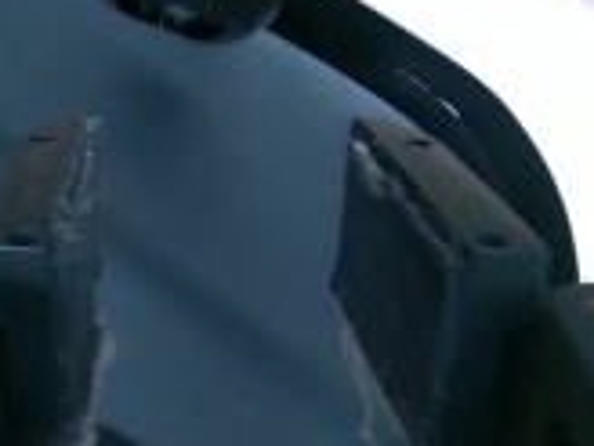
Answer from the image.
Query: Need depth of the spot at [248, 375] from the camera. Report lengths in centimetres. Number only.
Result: 25
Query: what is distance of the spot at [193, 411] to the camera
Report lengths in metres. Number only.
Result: 0.24
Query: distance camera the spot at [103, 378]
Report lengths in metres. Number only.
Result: 0.24
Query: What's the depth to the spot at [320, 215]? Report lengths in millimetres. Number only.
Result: 251
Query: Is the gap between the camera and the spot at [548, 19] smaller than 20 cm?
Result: No
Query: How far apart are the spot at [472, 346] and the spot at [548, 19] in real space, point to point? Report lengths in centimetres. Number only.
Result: 22
